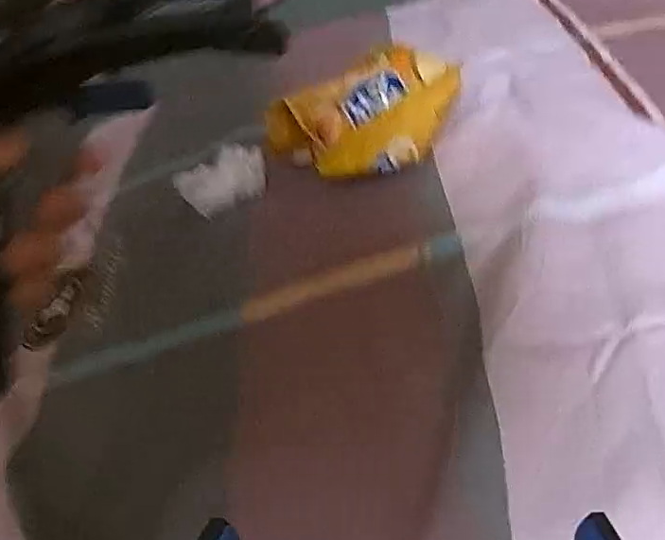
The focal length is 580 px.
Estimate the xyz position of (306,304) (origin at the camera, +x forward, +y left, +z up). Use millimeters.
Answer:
(300, 14, -17)

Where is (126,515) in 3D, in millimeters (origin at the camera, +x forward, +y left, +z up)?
(248, 102, -111)

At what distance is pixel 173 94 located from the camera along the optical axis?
2.047 ft

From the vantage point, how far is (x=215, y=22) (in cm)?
21.0

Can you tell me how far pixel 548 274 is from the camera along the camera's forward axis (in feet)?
0.817

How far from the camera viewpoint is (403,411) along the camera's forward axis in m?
0.231

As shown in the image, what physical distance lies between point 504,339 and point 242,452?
124 mm

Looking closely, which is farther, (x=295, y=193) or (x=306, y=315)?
(x=295, y=193)

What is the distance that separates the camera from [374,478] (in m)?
0.214

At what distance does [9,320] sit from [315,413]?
5.27 inches

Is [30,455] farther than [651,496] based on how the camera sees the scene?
Yes

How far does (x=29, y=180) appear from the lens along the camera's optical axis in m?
0.196

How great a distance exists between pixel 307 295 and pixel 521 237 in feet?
0.369

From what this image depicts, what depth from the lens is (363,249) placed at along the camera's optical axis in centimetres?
31.4

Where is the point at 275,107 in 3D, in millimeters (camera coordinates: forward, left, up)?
(355, 37, 102)

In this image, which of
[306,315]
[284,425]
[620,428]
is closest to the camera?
[620,428]

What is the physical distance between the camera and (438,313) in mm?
262

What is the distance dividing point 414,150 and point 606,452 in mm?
211

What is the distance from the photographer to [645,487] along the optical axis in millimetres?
169

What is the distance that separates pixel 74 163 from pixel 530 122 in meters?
0.257

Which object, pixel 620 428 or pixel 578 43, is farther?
pixel 578 43

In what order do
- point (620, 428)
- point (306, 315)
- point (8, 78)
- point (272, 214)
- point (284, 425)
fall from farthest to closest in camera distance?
1. point (272, 214)
2. point (306, 315)
3. point (284, 425)
4. point (620, 428)
5. point (8, 78)

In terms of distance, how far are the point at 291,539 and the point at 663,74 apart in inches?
14.40
